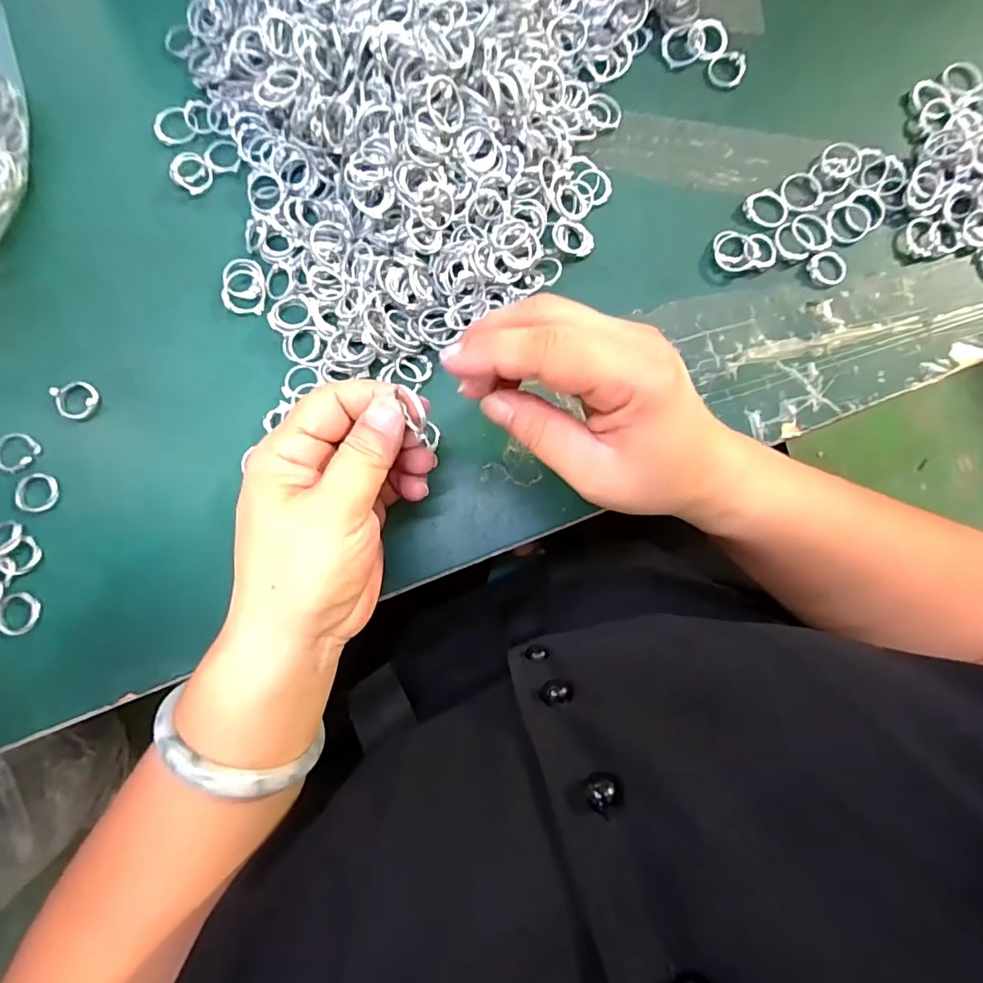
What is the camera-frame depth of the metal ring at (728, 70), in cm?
31.6
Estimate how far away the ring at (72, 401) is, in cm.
28.8
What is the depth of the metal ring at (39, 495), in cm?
28.0
